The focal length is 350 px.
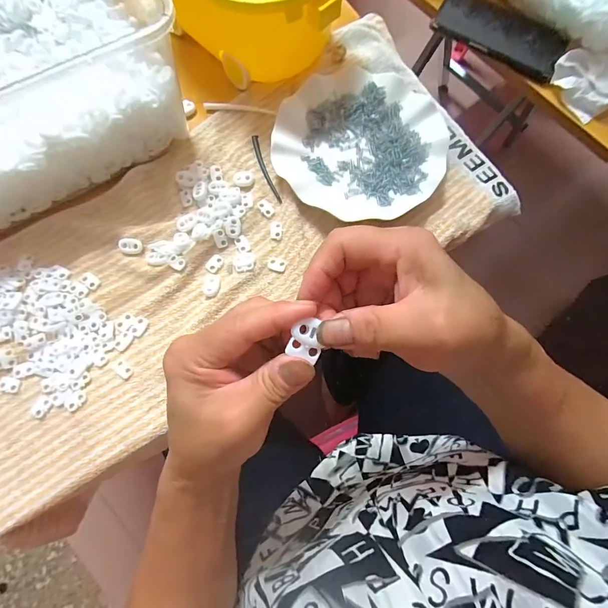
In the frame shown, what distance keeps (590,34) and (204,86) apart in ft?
1.528

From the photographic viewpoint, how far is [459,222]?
14.87 inches

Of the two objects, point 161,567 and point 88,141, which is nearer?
point 161,567

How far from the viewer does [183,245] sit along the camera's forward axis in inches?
13.76

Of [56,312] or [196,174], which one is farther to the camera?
[196,174]

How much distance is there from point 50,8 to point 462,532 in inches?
23.52

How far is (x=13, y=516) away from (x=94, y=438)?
8.7 cm

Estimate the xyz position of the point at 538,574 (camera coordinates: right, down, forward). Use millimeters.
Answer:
(112, 130, 166)

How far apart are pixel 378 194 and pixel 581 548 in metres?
0.317

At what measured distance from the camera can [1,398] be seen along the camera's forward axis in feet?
1.049

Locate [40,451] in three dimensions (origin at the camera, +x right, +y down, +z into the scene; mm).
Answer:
(-236, 132, 309)

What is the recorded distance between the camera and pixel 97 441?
312 mm

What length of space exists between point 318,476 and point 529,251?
1.149m

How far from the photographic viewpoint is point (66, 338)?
0.328m

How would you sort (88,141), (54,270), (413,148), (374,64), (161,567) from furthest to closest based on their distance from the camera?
(374,64), (413,148), (54,270), (88,141), (161,567)

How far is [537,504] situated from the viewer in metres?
0.218

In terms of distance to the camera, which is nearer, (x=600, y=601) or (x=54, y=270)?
(x=600, y=601)

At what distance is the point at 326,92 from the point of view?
393 millimetres

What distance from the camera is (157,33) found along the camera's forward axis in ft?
0.824

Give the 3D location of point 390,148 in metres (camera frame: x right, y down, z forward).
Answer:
(0.096, -0.173, 0.385)

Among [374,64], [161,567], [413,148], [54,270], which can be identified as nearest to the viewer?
[161,567]

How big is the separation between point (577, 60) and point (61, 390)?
0.686 meters

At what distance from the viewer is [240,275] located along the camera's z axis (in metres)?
0.349
